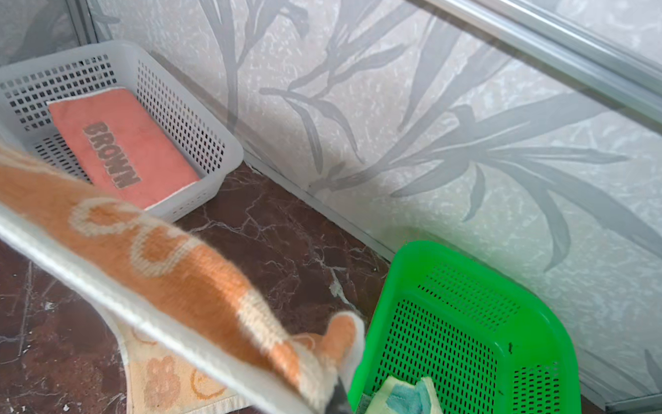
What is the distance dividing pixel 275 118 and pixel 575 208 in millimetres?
454

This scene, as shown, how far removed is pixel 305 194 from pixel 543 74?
40.8cm

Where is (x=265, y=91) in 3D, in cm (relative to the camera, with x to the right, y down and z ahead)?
(-11.3, -18.6, 56.5)

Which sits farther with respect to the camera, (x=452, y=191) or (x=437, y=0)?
(x=452, y=191)

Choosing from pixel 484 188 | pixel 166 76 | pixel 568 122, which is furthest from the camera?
pixel 166 76

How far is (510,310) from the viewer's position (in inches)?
20.60

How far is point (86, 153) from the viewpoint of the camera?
529 mm

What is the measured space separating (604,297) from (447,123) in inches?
12.25

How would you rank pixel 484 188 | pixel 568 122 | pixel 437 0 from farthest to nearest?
pixel 484 188 → pixel 568 122 → pixel 437 0

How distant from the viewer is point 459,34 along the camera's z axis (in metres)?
0.379

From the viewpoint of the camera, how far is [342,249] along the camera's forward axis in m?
0.584

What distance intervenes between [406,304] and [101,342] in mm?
435

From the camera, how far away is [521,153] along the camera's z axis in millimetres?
422

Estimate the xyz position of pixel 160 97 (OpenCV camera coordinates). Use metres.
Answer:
(-0.310, -0.186, 0.585)

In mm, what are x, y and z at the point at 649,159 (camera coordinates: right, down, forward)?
(325, -46, 363)

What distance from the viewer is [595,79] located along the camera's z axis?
31.7 cm

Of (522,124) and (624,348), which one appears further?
(624,348)

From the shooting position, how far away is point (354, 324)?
0.385ft

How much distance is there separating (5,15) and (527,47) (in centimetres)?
84.4

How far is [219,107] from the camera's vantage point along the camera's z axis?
2.124 ft

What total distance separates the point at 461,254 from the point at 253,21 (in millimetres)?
474

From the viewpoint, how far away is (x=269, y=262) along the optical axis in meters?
0.536

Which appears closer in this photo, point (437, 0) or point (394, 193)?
point (437, 0)
